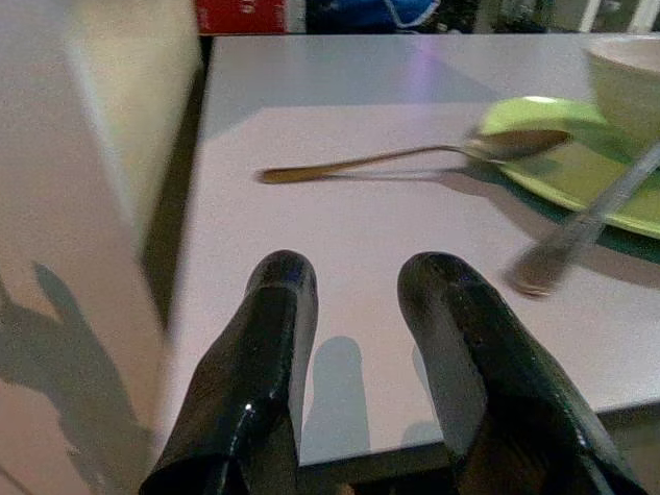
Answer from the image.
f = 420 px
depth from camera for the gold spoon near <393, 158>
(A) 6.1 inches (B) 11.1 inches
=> B
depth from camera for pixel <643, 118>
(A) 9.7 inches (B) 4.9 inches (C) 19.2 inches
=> A
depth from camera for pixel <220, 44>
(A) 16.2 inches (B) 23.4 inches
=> B
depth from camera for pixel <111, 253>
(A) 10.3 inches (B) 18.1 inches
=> A
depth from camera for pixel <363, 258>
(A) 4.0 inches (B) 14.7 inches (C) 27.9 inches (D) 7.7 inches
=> D
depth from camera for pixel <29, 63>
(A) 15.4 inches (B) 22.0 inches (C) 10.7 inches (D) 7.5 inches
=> D
